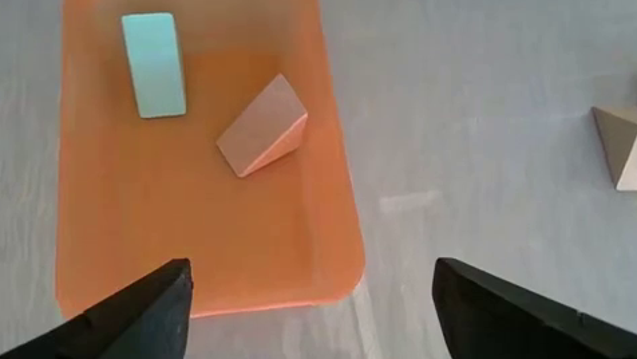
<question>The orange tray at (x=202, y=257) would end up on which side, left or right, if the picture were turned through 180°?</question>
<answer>right</answer>
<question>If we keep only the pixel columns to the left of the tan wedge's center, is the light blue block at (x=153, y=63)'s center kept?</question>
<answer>yes</answer>
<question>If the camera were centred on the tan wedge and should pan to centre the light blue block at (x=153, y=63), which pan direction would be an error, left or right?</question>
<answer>right</answer>
